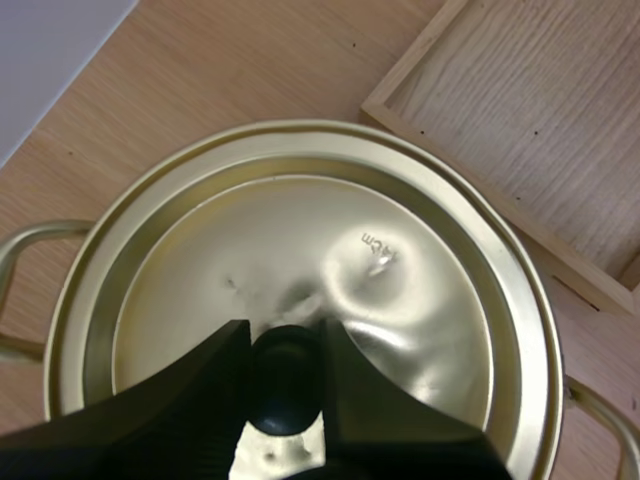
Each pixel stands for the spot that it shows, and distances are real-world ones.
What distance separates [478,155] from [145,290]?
167mm

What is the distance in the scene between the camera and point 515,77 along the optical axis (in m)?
0.20

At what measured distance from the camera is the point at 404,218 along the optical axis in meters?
0.14

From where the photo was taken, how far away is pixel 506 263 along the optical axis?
0.413 feet

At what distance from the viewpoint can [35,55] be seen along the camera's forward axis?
0.22 m

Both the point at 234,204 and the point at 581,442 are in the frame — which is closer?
the point at 234,204

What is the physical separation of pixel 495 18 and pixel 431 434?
0.715 feet

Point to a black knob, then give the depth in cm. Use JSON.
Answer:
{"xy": [285, 384], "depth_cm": 11.5}

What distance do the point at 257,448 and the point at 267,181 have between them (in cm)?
9.2

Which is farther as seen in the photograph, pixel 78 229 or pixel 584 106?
pixel 584 106

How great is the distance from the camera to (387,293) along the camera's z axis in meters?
0.14

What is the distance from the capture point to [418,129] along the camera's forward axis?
20.1cm

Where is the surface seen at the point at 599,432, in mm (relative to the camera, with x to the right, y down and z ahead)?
(138, 98, 195)

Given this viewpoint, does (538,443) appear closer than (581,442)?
Yes

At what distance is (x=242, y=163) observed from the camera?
0.14m

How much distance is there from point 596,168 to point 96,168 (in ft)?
0.88

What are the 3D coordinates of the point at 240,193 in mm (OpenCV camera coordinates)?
(-31, -17, 141)

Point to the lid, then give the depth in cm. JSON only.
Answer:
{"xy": [400, 301], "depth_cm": 13.5}

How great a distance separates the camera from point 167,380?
0.08m
